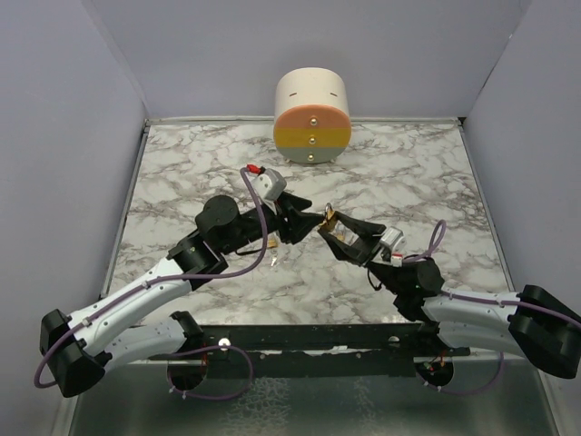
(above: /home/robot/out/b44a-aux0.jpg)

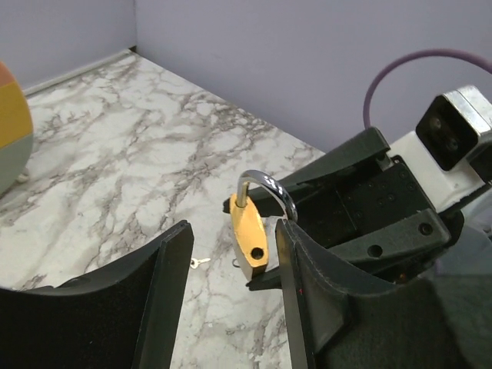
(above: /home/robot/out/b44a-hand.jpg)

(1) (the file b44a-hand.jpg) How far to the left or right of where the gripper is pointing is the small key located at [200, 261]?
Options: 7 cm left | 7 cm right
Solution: 7 cm left
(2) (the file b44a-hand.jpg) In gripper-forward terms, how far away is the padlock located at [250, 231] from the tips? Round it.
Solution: 1 cm.
